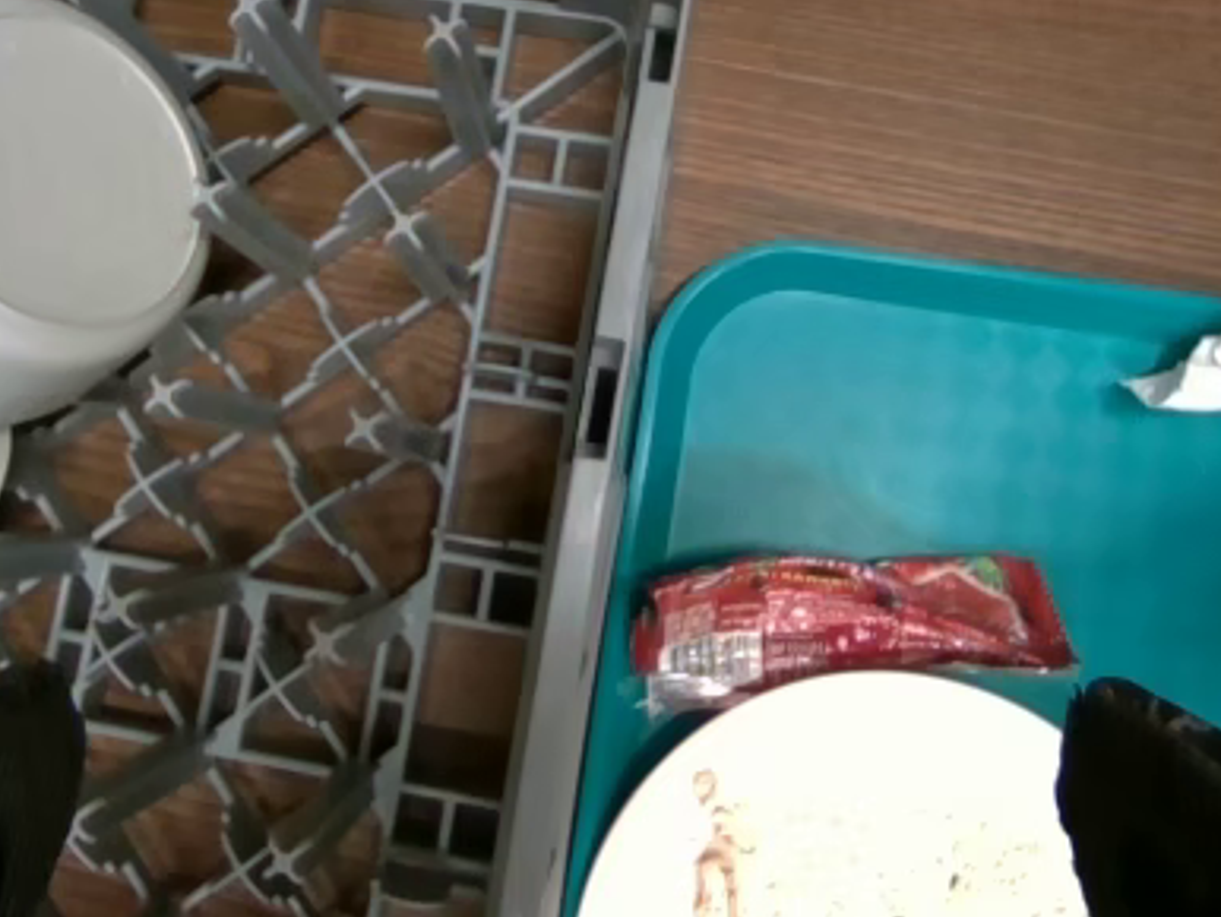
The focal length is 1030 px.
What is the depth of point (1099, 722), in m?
0.090
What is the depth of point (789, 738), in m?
0.315
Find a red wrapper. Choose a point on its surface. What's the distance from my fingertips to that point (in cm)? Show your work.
Where the fingertips would meet: at (565, 719), depth ≈ 9.5 cm
Red wrapper: at (751, 624), depth ≈ 31.5 cm
Forward = object depth - fingertip depth = 31.5 - 9.5 = 22.0 cm
Right of the fingertips ≈ 5.5 cm
Down from the fingertips ≈ 4.9 cm
Distance = sqrt(forward^2 + right^2 + down^2) = sqrt(22.0^2 + 5.5^2 + 4.9^2) = 23.2 cm
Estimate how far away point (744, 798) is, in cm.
31.9
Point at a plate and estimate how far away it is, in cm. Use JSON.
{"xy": [849, 807], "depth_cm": 31.5}
